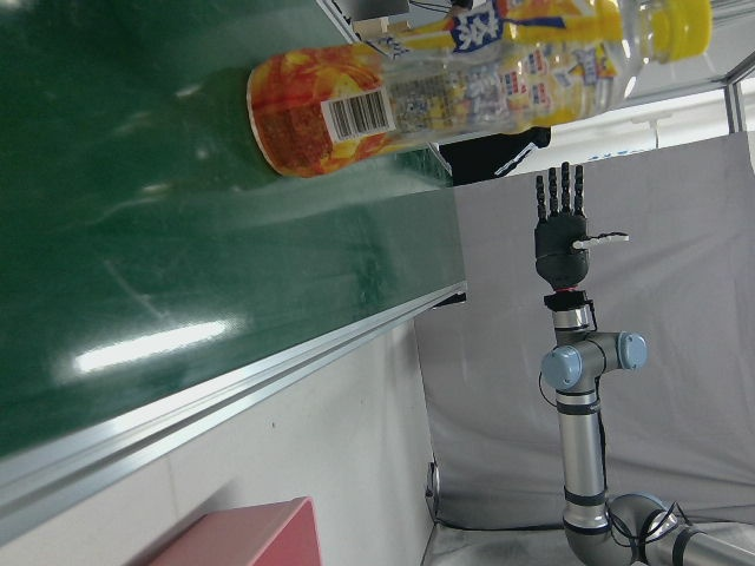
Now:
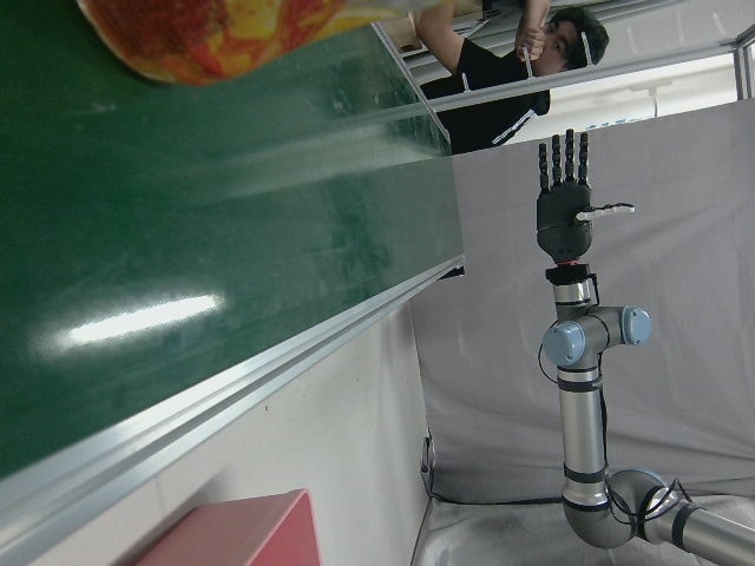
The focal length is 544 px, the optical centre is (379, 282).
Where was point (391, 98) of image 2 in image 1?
hidden
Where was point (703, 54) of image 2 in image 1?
[695, 90]
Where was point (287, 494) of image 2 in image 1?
[291, 501]
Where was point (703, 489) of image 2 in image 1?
[707, 516]
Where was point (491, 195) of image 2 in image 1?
[492, 224]
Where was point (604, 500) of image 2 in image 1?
[604, 523]
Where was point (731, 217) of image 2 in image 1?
[727, 246]
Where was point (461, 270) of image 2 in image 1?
[463, 297]
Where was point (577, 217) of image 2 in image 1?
[573, 246]
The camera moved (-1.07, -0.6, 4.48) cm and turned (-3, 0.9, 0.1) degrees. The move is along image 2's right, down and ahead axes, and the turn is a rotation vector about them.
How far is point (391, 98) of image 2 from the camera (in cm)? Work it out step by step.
In image 1: hidden, so can't triangulate
Depth ≈ 57.4 cm
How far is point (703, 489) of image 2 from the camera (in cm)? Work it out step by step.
In image 1: (707, 516)
Lens distortion: small
Corrected for the turn = (707, 516) rotated by (3, -0.9, -0.1) degrees = (689, 480)
Parallax in x = 689 − 703 = -14 px
Pixels from centre = 689 − 379 = 310 px
Depth = (focal length × move right − pixels from centre × move ahead) ÷ parallax = (544 × (-1.07) − 310 × 4.48) ÷ (-14) = (-582.08 − 1388.8) ÷ (-14) = -1970.88 ÷ (-14) = 140.8 cm
